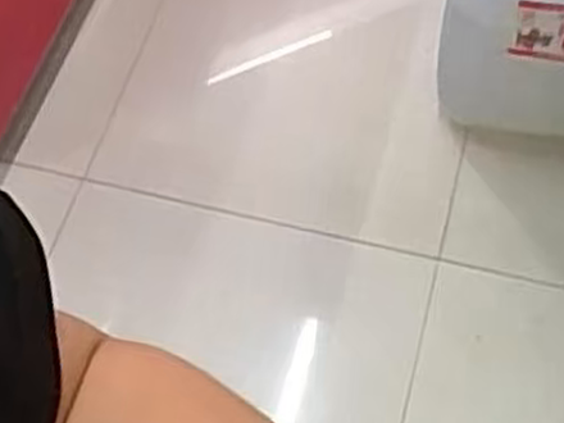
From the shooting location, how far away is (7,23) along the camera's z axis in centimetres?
198.8

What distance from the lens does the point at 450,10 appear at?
1573 millimetres

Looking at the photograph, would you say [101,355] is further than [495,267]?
No

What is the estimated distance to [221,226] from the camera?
5.736ft

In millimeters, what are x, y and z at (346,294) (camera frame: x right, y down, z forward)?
(109, 138, 1689)

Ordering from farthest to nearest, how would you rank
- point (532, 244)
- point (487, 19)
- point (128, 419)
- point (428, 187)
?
1. point (428, 187)
2. point (532, 244)
3. point (487, 19)
4. point (128, 419)

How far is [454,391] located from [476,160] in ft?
1.31

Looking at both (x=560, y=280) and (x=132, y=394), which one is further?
(x=560, y=280)

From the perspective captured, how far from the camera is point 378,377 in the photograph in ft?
5.43

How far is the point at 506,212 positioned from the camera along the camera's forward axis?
1.69 metres

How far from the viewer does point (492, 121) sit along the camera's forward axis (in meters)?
1.72

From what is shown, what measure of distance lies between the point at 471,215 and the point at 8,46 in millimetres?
971

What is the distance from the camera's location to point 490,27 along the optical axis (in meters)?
1.48

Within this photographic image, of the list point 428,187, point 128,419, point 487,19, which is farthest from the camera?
point 428,187

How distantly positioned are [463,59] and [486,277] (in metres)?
0.35

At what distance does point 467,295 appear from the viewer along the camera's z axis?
1.61 m

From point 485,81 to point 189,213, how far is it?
55.4cm

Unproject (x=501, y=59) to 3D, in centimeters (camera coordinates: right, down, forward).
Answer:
(33.8, -23.3, 152.3)

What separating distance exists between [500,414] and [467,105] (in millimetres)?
523

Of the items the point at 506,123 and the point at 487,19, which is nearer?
the point at 487,19

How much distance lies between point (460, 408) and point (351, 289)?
26.4 centimetres

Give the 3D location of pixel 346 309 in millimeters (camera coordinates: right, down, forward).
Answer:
(109, 164, 1686)

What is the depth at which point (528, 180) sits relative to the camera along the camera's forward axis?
5.502ft
